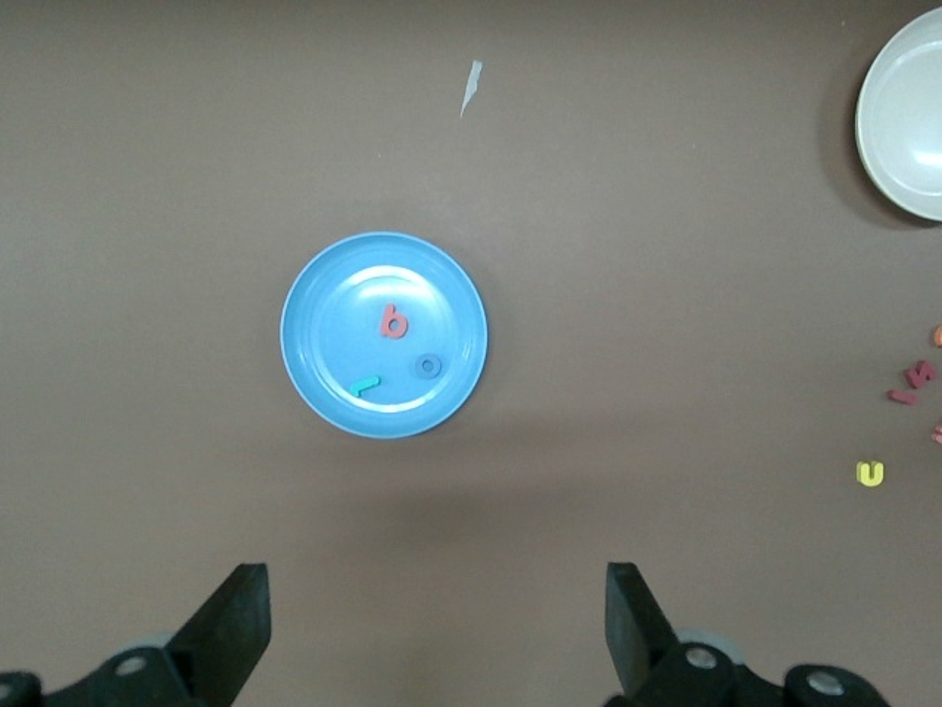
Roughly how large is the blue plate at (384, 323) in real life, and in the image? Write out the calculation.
Actual span ≈ 19.7 cm
Edge pixels: (384, 233), (384, 438)
Span in pixels = 438 - 233 = 205 px
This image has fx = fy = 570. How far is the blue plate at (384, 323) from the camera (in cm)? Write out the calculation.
Distance = focal length · actual span / span in pixels = 570 · 19.7 / 205 = 54.8 cm
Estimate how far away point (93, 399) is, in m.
0.57
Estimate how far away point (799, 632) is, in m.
0.60
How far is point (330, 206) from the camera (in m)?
0.56
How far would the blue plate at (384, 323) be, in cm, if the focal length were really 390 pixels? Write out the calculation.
Distance = focal length · actual span / span in pixels = 390 · 19.7 / 205 = 37.5 cm
